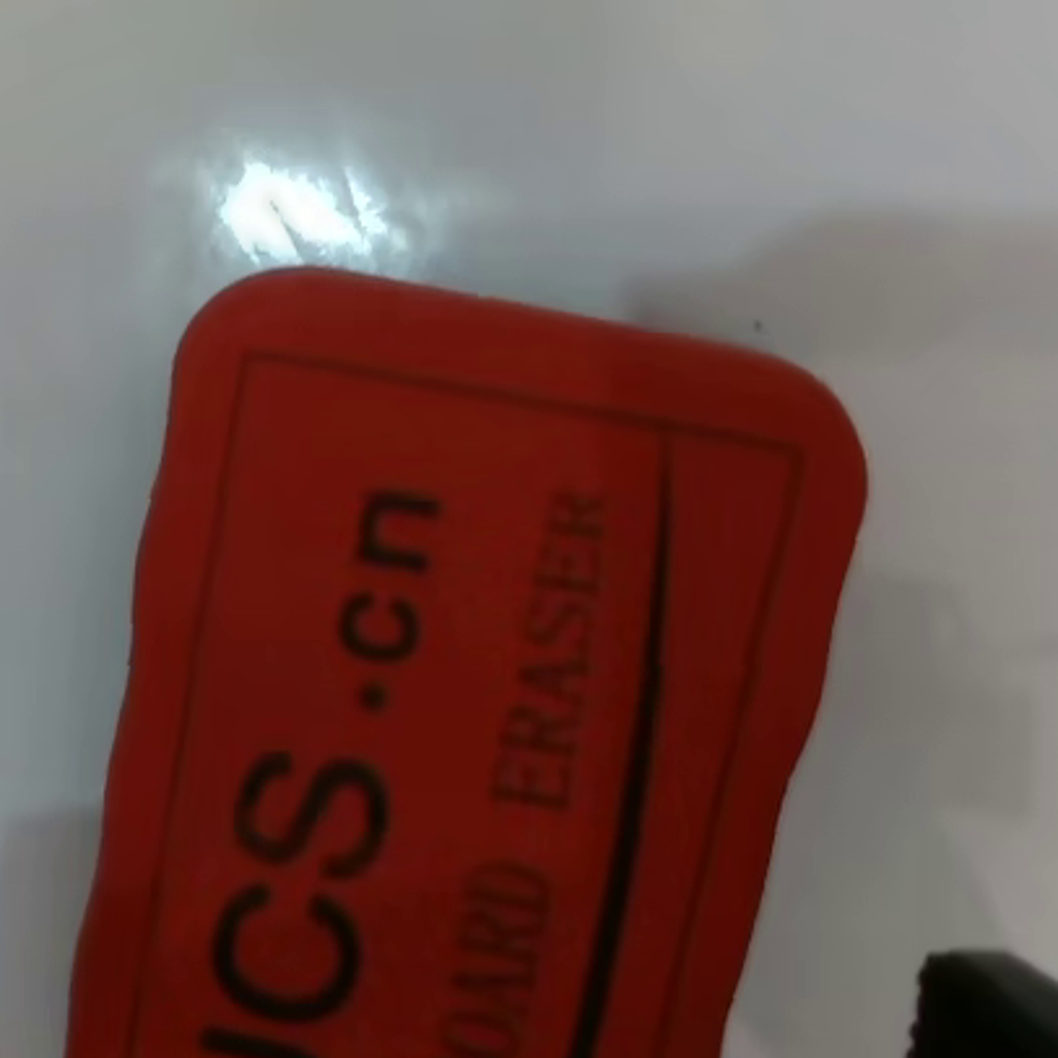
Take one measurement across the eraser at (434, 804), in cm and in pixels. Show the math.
Physical span ~ 5.4 cm
Edge pixels: (115, 746), (764, 864)
Apparent span = sqrt((764 - 115)**2 + (864 - 746)**2) = 660 px
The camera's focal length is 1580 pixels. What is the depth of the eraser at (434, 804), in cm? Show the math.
Depth = focal length * physical span / apparent span = 1580 * 5.4 / 660 = 12.9 cm
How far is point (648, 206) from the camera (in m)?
0.139
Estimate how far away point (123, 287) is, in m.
0.147
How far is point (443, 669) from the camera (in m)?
0.127
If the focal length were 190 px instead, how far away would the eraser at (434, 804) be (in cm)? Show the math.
Depth = focal length * physical span / apparent span = 190 * 5.4 / 660 = 1.6 cm
